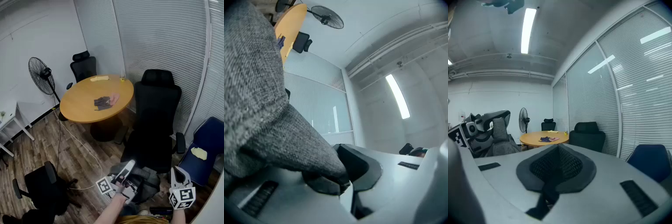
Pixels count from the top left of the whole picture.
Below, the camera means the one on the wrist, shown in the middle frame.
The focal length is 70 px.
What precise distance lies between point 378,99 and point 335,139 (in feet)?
6.799

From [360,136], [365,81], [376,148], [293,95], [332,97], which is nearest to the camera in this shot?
[293,95]

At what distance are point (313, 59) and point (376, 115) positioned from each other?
2.663 m

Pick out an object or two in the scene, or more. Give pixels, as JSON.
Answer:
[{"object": "bag", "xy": [247, 100]}]

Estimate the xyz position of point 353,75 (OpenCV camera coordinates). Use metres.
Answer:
(0.642, -1.347, 2.192)

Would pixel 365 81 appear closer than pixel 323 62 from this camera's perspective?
No

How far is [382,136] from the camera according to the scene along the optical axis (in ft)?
6.302

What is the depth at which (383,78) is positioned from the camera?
6.540ft

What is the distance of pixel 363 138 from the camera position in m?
1.790

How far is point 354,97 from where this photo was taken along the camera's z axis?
209.6 centimetres

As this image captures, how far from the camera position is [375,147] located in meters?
2.020

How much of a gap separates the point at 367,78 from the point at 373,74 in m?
0.247

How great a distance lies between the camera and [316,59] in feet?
5.002

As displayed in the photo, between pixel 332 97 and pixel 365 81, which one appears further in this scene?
pixel 365 81

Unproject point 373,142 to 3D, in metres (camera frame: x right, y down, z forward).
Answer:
(1.334, 1.131, 2.078)

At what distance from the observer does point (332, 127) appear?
1.277m

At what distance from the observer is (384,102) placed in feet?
6.409

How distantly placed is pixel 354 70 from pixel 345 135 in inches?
86.12
